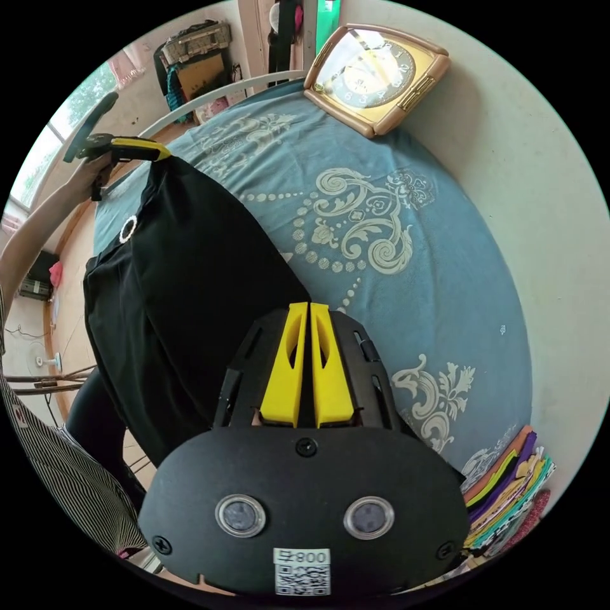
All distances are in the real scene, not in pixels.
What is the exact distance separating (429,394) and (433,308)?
14.3 cm

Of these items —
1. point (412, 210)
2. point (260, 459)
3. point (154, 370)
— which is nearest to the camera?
point (260, 459)

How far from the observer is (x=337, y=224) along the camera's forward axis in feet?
0.865

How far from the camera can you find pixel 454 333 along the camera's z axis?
0.244m

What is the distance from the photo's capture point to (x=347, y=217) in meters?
0.264

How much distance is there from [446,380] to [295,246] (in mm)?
338

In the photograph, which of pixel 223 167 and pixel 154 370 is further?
pixel 223 167

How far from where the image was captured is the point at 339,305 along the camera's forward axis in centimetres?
25.2

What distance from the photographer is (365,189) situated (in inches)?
10.60

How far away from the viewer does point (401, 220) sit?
0.862 feet

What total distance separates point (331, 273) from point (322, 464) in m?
0.240

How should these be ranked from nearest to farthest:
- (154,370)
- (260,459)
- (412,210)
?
(260,459) → (154,370) → (412,210)

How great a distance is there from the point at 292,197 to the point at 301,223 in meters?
0.057

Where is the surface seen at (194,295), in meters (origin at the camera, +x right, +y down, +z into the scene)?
(-0.166, -0.022, 0.230)

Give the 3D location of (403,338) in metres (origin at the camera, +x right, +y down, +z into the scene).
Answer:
(0.146, 0.042, 0.246)

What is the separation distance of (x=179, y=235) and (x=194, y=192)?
0.091 m

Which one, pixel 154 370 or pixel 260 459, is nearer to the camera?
pixel 260 459

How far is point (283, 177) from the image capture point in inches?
10.74

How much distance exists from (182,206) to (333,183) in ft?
0.894

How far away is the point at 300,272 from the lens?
0.844 feet

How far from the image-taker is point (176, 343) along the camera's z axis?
0.218 metres

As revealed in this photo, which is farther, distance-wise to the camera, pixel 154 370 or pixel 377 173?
pixel 377 173

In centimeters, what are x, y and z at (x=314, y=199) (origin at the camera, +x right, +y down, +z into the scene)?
(1.2, -18.9, 26.8)
